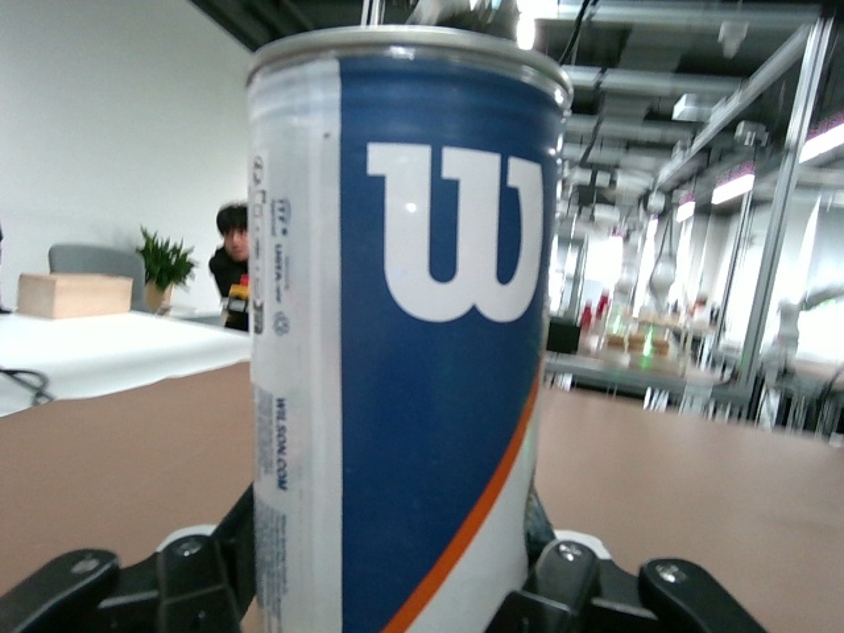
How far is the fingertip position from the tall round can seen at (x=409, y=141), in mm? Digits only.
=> 124
